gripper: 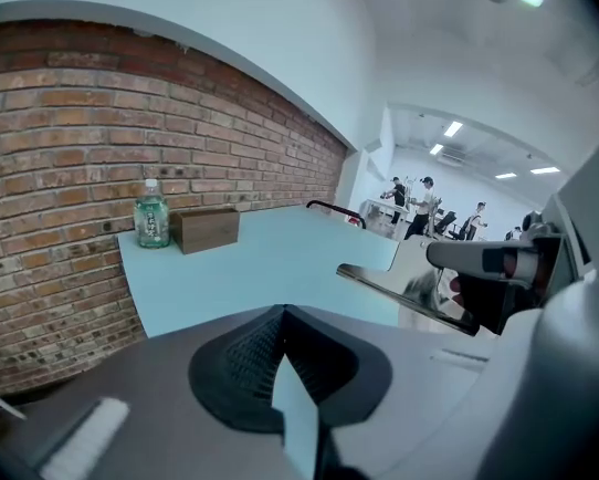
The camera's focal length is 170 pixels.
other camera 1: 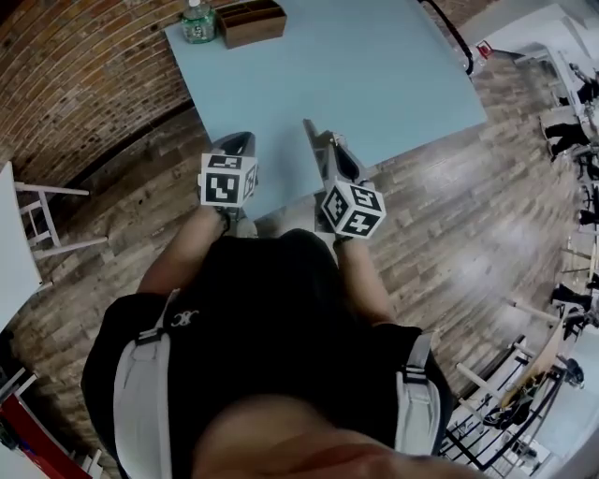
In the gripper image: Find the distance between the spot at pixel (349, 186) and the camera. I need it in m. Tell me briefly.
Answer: It's 1.93 m away.
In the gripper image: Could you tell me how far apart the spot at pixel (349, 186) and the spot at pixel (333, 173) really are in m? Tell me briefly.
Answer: roughly 0.33 m
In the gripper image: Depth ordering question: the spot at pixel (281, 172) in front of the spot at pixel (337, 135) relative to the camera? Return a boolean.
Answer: True
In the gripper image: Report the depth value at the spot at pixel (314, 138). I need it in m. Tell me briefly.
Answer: I'd say 1.14 m.
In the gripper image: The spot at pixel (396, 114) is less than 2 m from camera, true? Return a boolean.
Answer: False
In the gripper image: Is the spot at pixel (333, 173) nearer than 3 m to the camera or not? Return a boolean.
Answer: True
